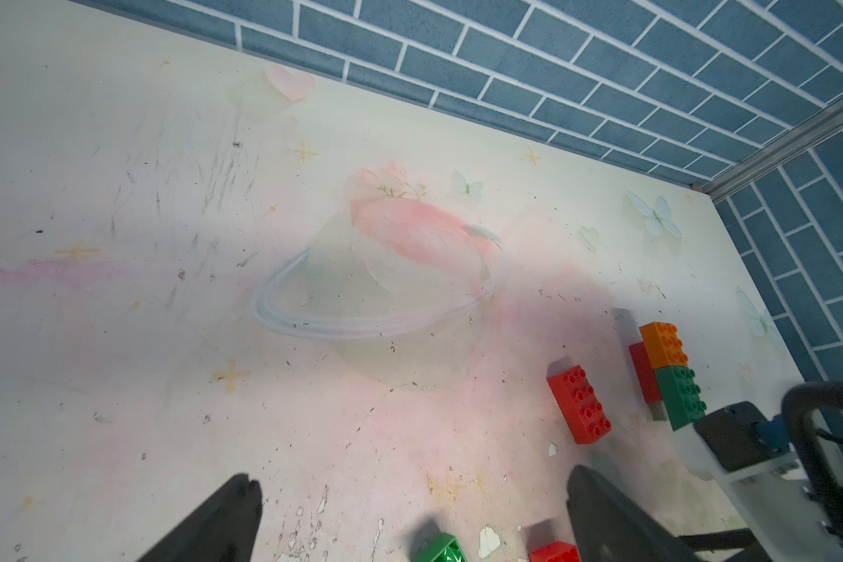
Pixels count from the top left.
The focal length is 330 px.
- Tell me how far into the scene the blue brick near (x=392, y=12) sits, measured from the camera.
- Approx. 36.0 cm.
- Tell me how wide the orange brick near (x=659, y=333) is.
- Approx. 3.7 cm.
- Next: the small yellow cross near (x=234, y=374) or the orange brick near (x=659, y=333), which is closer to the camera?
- The small yellow cross.
